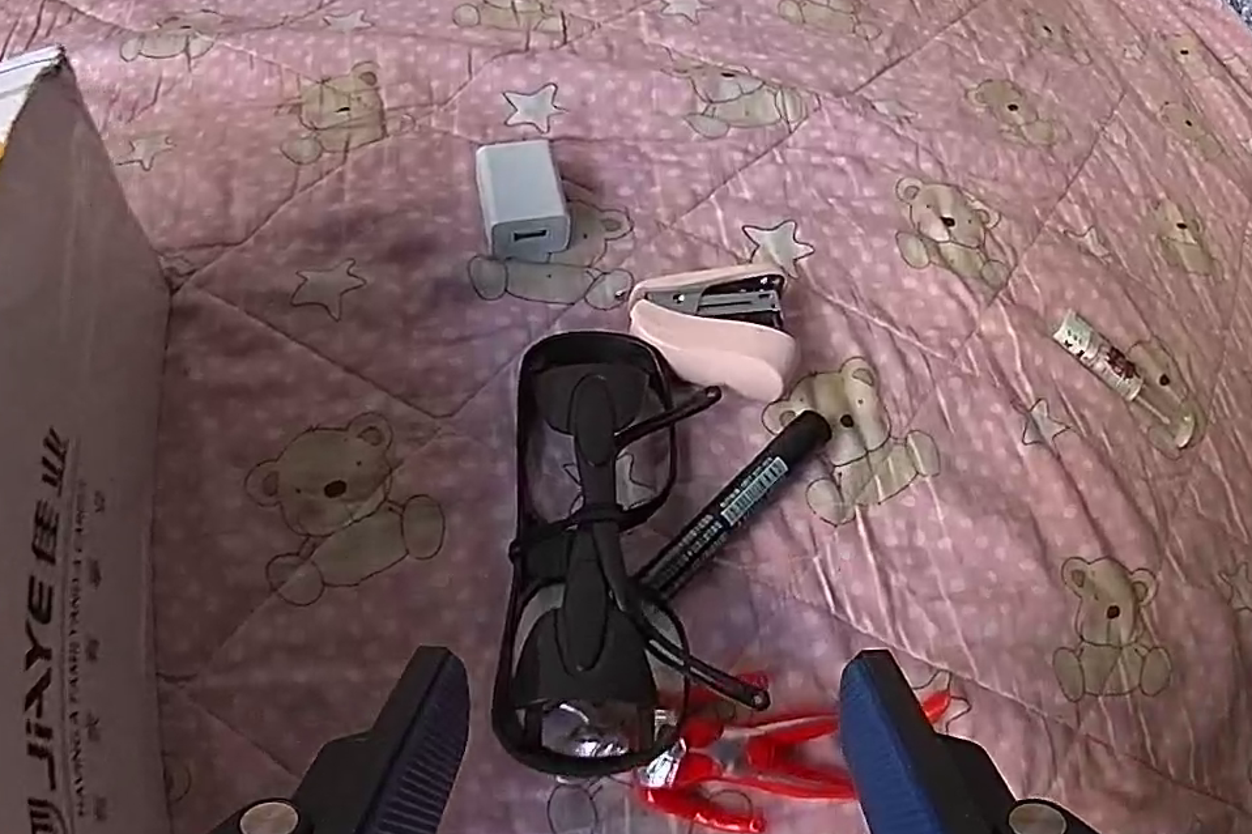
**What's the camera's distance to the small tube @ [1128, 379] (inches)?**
12.2 inches.

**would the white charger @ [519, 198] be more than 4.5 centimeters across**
No.

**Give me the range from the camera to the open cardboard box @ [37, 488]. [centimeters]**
15.1 centimeters.

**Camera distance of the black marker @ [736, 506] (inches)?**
9.9 inches.

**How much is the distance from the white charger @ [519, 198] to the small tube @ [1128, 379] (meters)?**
0.268 meters.

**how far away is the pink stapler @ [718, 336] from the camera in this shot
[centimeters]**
26.6 centimeters.

